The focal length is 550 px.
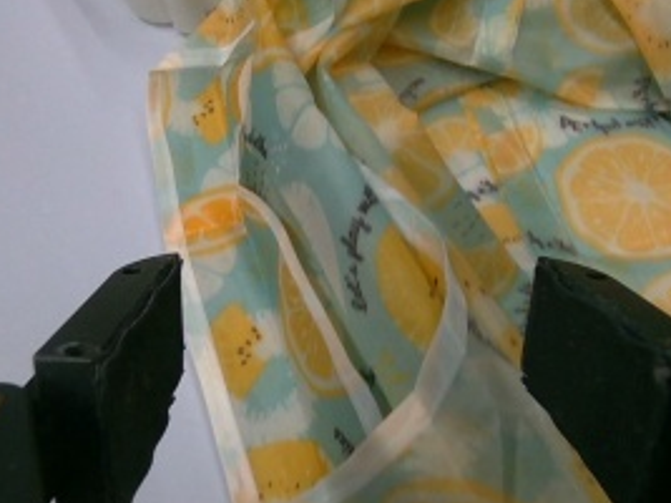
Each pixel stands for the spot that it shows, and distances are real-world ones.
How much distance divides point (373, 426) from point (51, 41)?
0.231 metres

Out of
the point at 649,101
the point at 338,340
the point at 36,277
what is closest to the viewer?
the point at 338,340

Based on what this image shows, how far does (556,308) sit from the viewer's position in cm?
9.2

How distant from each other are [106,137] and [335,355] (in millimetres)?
141

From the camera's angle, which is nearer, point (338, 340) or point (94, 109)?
point (338, 340)

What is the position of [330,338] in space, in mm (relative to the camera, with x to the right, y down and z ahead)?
(-2, 23, 144)

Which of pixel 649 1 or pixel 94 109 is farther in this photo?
pixel 94 109

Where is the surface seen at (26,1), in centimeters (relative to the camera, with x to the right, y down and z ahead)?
(-15.6, -12.6, 26.3)

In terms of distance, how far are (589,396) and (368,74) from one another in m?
0.133

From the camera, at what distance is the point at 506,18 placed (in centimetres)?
20.8

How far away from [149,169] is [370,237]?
115 mm

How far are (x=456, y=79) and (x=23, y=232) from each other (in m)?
0.175

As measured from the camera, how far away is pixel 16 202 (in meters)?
0.205

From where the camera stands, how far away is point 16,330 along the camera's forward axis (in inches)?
7.08

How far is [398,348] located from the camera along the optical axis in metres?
0.125

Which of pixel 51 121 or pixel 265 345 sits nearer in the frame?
pixel 265 345

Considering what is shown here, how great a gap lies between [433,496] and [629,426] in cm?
5.2

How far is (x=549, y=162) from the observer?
203 millimetres

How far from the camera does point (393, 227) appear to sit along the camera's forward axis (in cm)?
13.6

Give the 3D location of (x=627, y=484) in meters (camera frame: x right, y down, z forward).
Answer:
(0.039, 0.032, 0.076)

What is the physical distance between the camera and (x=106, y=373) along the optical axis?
0.215 ft

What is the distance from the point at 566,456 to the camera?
0.366 feet

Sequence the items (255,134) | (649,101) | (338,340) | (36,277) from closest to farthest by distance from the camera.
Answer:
1. (338,340)
2. (255,134)
3. (36,277)
4. (649,101)
